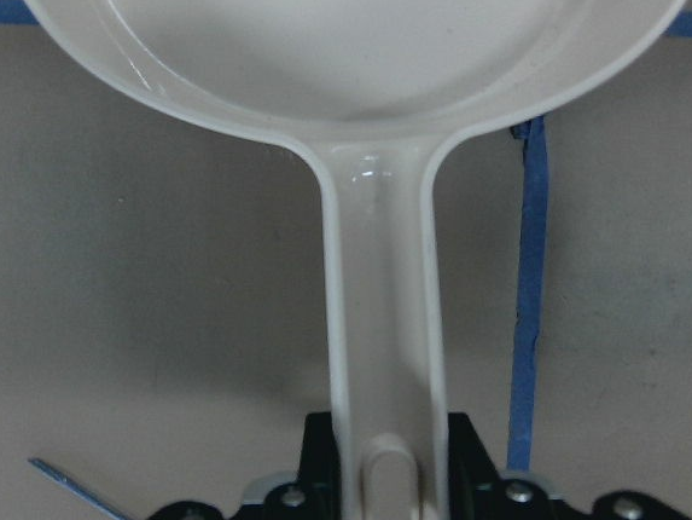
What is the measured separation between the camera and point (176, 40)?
0.20 m

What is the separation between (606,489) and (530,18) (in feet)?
0.64

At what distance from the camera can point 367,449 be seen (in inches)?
5.71

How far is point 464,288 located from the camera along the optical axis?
0.750 ft

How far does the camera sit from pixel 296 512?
0.11 m

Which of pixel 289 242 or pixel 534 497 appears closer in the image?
pixel 534 497

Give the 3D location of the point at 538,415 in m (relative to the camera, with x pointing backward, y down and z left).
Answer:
(-0.237, 0.065, -0.081)

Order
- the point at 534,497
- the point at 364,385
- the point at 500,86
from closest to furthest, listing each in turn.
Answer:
the point at 534,497
the point at 364,385
the point at 500,86

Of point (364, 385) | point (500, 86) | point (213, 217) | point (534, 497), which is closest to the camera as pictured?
point (534, 497)

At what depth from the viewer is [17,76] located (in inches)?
8.37

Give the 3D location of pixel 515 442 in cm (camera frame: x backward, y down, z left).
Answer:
(-23.8, 7.7, -7.1)

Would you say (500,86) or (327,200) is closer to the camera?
(327,200)

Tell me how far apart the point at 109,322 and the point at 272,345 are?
0.218ft

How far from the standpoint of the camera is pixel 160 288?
0.23 metres

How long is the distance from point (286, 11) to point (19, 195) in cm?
12.6

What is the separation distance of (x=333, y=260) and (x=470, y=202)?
9.2cm

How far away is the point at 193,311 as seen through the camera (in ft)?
0.74

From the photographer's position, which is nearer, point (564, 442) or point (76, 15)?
point (76, 15)

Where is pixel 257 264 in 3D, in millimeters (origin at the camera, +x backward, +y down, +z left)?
(-225, 2, 35)

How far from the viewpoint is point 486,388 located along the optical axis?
0.23m

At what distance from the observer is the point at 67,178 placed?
0.22 meters

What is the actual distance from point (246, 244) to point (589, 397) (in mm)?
156

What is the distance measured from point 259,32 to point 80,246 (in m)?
0.11
